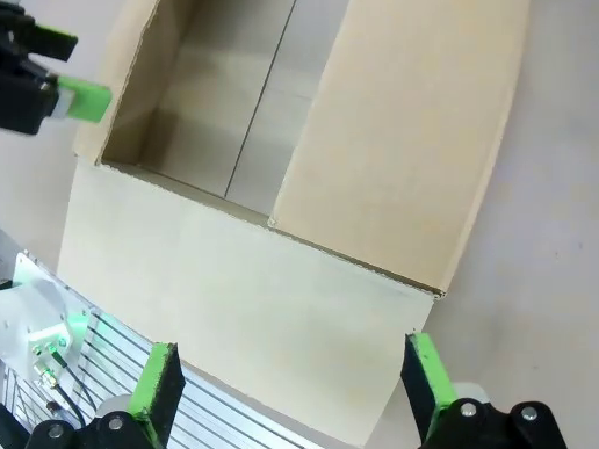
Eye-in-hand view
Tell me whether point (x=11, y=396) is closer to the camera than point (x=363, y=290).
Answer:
No
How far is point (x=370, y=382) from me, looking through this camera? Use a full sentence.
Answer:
Along the camera's viewing axis, point (x=370, y=382) is 28.4 centimetres out.
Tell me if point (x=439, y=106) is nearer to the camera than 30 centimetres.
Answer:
Yes
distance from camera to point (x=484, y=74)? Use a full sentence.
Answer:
The photo places point (x=484, y=74) at a depth of 24.5 centimetres.
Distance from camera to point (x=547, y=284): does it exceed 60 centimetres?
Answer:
No
